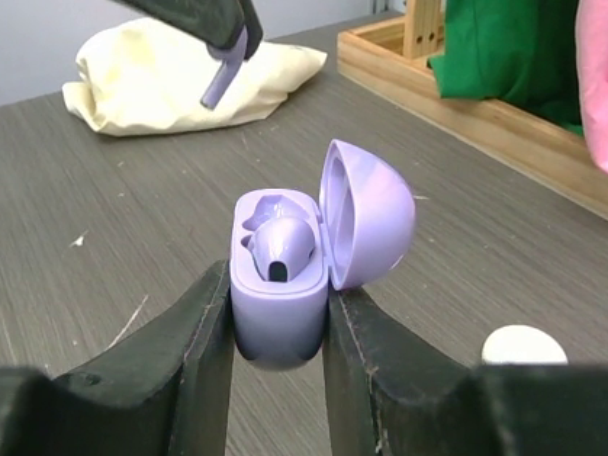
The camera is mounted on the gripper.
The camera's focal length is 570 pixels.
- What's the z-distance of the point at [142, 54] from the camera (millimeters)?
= 600
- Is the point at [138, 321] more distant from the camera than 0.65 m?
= nope
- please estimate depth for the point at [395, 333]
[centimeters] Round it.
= 10
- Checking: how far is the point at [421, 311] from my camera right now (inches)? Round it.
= 16
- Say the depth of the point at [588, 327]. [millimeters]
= 389
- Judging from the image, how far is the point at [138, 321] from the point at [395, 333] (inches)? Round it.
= 13
